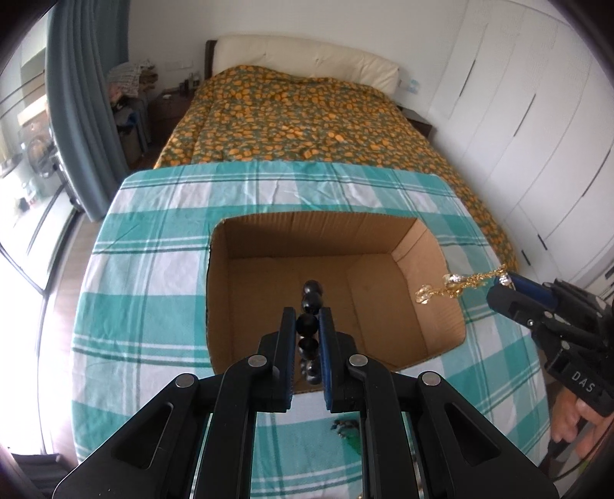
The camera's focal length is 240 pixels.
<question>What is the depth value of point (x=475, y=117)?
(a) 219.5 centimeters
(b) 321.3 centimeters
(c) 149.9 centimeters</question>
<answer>(c) 149.9 centimeters</answer>
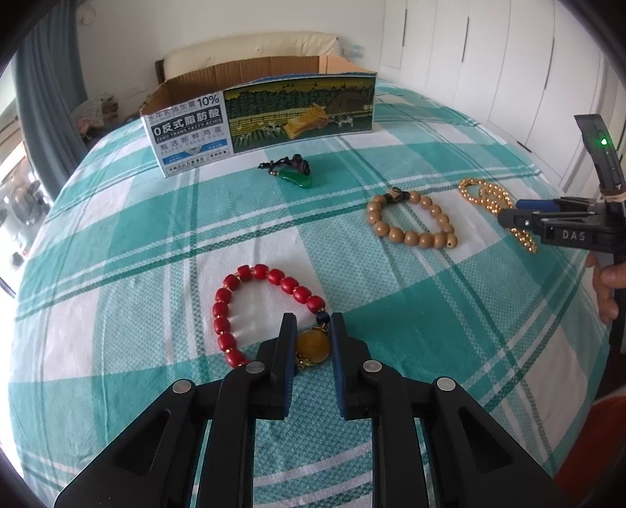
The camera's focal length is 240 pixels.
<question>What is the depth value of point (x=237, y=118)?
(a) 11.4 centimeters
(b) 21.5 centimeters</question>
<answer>(b) 21.5 centimeters</answer>
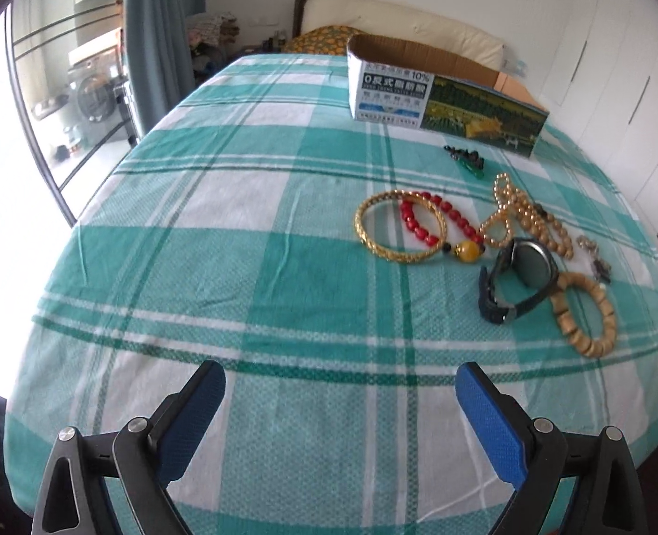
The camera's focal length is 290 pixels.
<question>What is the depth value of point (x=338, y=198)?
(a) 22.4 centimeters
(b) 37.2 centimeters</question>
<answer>(a) 22.4 centimeters</answer>
